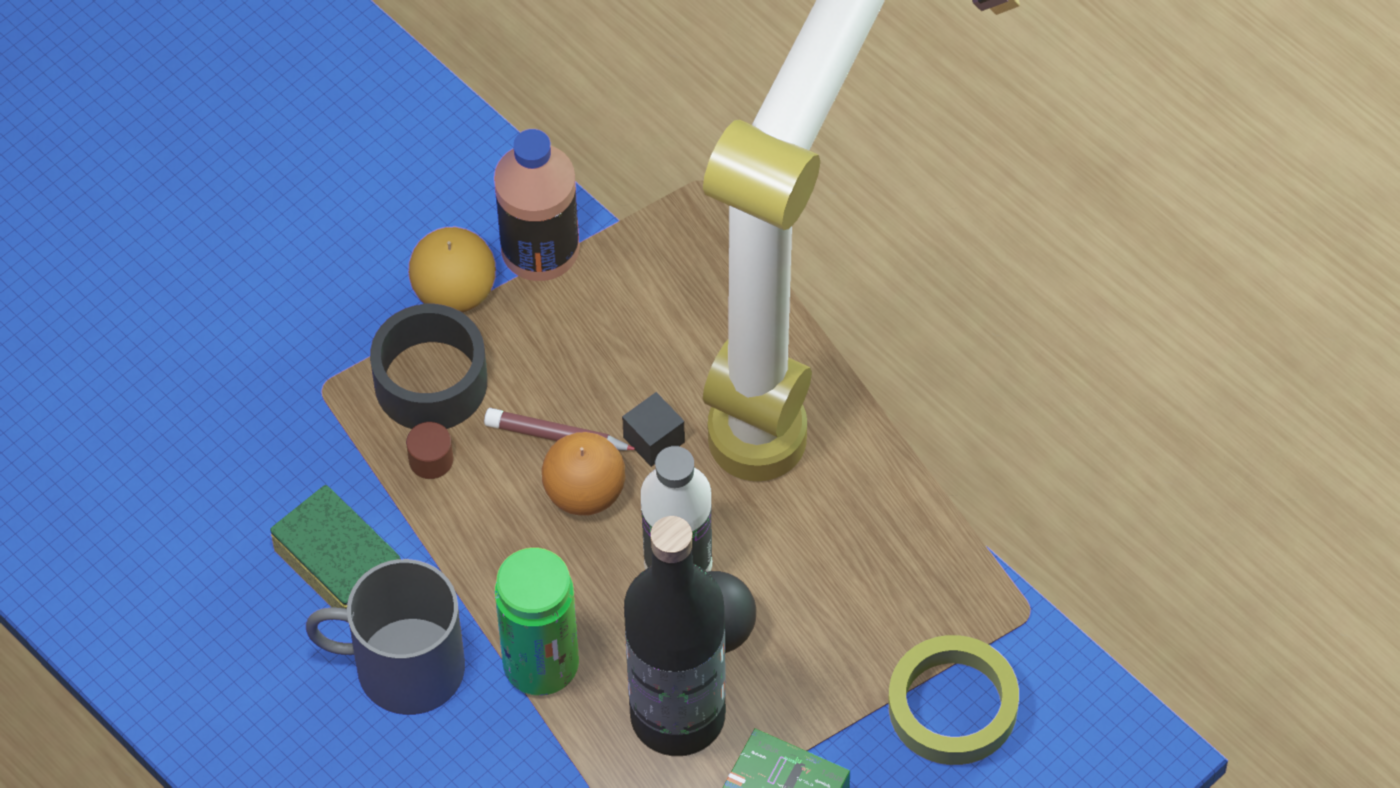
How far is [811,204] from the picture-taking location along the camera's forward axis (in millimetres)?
4961

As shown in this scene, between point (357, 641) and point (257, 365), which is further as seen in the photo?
point (257, 365)

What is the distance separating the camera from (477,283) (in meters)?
3.773

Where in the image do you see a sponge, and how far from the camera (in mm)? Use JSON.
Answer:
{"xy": [329, 545], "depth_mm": 3671}

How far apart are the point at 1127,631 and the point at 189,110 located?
1.266 m

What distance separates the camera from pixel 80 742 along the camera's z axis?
4.652 meters

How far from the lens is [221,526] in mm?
3723

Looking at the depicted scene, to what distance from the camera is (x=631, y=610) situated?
3457 mm

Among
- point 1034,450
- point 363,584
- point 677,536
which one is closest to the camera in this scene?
point 677,536

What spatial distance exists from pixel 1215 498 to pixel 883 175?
52.3 cm

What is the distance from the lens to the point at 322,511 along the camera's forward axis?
3686 mm

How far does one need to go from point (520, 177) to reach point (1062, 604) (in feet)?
3.890

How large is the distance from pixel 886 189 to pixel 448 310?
128.3 cm

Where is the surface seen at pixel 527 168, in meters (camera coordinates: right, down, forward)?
(-0.140, -0.183, 3.719)

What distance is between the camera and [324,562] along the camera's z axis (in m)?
3.663

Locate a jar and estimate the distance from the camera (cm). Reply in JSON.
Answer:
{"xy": [537, 622], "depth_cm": 352.8}

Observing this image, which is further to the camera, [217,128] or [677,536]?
[217,128]

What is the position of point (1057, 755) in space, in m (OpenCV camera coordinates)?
(0.281, 0.284, 3.613)

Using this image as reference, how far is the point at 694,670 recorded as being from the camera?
137.31 inches
